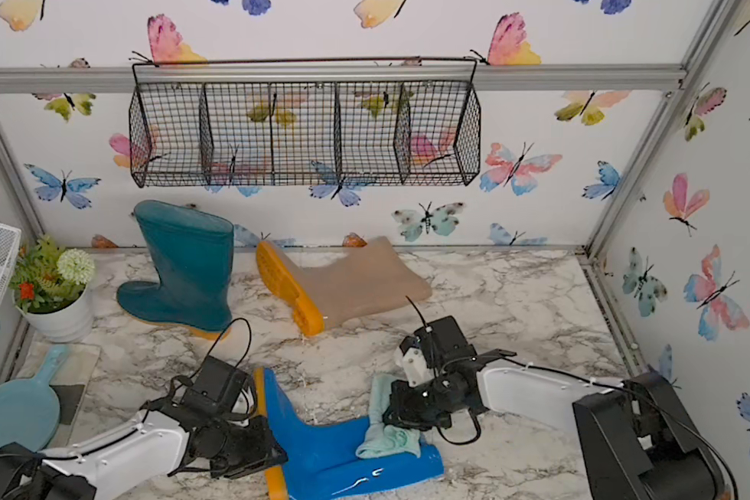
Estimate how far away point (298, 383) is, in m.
1.032
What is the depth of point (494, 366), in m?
0.702
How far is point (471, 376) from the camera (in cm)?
71.1
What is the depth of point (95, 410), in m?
0.996
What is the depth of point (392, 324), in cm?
111.3
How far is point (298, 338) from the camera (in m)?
1.090
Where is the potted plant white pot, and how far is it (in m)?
(70, 321), 1.020 m
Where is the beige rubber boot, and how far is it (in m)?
(376, 274), 1.181 m
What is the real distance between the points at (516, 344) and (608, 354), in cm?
16.8
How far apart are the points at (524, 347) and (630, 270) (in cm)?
29.6
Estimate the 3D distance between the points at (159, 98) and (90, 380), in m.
0.503
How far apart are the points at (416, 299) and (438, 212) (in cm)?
20.1
